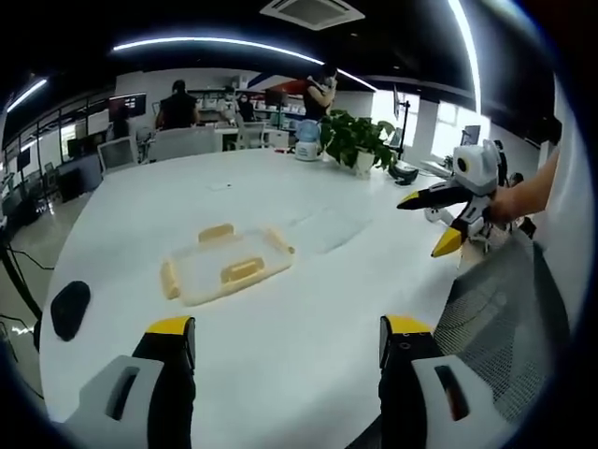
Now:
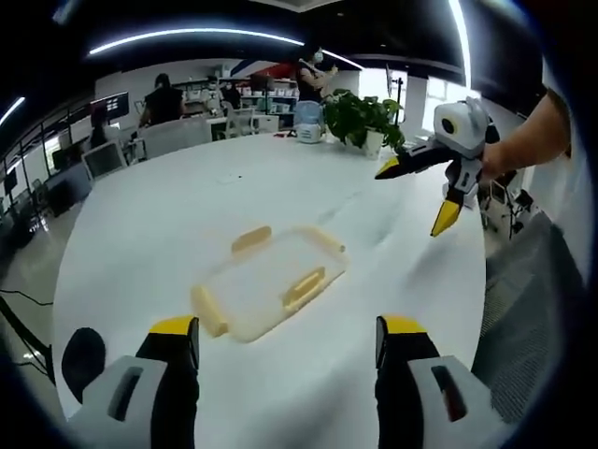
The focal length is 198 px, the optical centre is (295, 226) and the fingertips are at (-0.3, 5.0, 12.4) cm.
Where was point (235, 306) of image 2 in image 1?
[190, 280]
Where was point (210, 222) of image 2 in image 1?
[192, 219]
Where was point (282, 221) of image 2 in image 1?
[249, 222]
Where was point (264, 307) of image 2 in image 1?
[212, 284]
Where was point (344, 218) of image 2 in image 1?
[306, 226]
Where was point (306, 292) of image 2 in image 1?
[245, 276]
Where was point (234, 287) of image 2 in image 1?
[193, 267]
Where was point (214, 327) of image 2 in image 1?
[169, 291]
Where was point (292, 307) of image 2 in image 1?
[231, 285]
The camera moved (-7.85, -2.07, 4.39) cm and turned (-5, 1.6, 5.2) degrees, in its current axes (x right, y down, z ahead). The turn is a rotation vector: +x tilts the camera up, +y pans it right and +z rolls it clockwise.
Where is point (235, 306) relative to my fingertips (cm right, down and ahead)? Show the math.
Match in image 1: (190, 280)
Lens distortion: too large to triangulate
Depth by eye: about 19.6 cm
Right of the camera: about -6.5 cm
Down from the camera: about 8.7 cm
Offset = (right, down, depth) - fingertips = (-6.5, 8.7, 19.6) - (-0.3, 5.0, 12.4) = (-6.2, 3.7, 7.2) cm
Between the fingers? no
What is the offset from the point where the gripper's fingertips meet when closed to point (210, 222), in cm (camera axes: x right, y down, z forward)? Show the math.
Match in image 1: (192, 219)
Lens distortion: too large to triangulate
Depth by eye: about 32.3 cm
Right of the camera: about -14.7 cm
Down from the camera: about -0.7 cm
Offset = (right, down, depth) - fingertips = (-14.7, -0.7, 32.3) - (-0.3, 5.0, 12.4) = (-14.4, -5.7, 19.9) cm
Between the fingers? no
